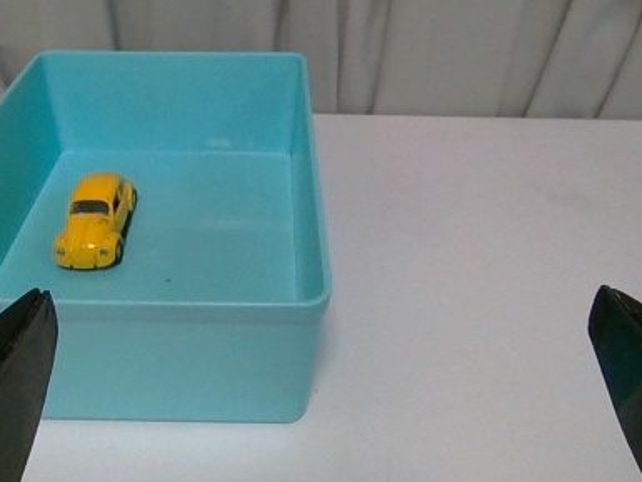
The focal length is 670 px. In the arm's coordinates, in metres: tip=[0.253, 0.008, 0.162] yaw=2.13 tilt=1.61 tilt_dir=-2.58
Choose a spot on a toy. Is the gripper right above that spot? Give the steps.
Toy: pixel (95, 220)
Where the gripper would land: below the image
Error right in the image ≈ -0.116 m
Error up in the image ≈ 0.318 m
Image right, in the arm's axes = (cos(yaw), sin(yaw)) = (cos(2.13), sin(2.13)) = (-0.531, 0.848)
Image up, in the arm's axes = (-sin(yaw), cos(yaw)) = (-0.848, -0.531)
Move = error right × image right + error up × image up = -0.116 × (-0.531, 0.848) + 0.318 × (-0.848, -0.531) = (-0.208, -0.267) m
New position = tip + move = (0.253, 0.008) + (-0.208, -0.267) = (0.045, -0.259) m
Length of the move = √((-0.208)² + (-0.267)²) = 0.338 m
Lined up (within 0.02 m)? 0.338 ≥ 0.02, so no
